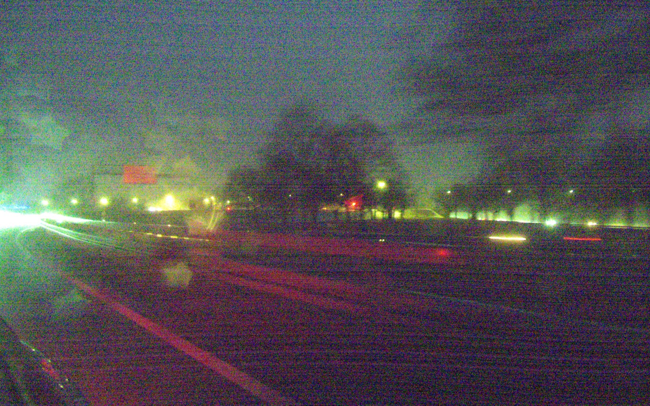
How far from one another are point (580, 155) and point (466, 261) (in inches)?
199

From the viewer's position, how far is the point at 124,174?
1761 inches

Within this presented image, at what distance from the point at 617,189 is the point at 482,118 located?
31333 mm

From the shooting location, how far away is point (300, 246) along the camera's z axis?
1579cm

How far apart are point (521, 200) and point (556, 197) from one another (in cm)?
5362

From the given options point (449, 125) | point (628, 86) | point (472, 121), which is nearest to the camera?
point (628, 86)

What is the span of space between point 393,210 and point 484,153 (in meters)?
52.1

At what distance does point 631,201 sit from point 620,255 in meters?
53.0

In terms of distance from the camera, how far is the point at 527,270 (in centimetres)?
943

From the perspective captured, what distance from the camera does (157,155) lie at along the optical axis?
46164 mm

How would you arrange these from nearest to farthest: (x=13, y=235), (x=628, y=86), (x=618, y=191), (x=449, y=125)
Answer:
(x=628, y=86) < (x=449, y=125) < (x=13, y=235) < (x=618, y=191)

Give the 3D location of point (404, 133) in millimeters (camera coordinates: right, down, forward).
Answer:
(2249, -1768, 9005)

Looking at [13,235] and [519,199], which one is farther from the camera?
[519,199]

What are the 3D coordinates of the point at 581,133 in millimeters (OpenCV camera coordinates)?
(5240, -1329, 6778)

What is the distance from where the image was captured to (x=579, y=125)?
6.57m

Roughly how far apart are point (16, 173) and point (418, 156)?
63.2 m

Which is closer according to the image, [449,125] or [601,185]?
[449,125]

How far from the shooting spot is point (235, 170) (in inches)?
2135

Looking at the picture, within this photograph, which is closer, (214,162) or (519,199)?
(214,162)

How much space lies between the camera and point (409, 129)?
927cm

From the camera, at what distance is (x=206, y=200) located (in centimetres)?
4850

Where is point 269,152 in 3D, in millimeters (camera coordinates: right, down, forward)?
(-5553, -5260, 37061)

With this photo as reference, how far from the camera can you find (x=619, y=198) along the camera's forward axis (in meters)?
30.8
